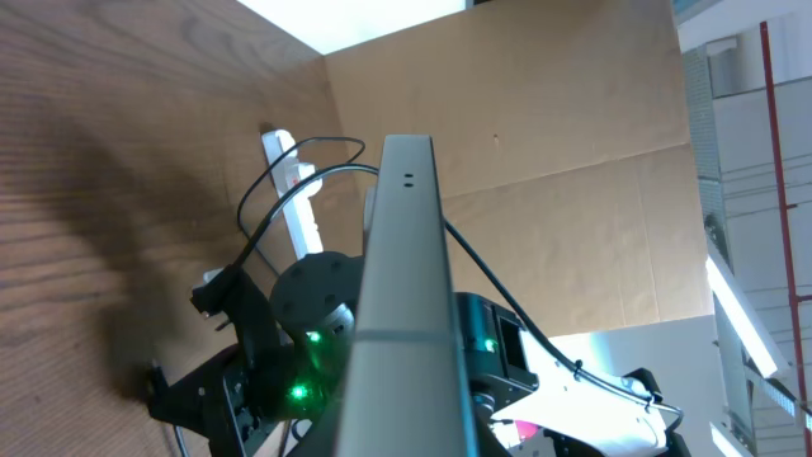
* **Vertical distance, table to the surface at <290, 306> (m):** 0.17
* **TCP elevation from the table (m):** 0.27
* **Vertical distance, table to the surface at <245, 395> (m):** 0.11
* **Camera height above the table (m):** 0.29
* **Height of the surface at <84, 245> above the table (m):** 0.00
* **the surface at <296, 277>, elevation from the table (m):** 0.17
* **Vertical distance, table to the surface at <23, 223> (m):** 0.00
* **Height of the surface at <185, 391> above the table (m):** 0.05
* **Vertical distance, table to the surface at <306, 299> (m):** 0.18
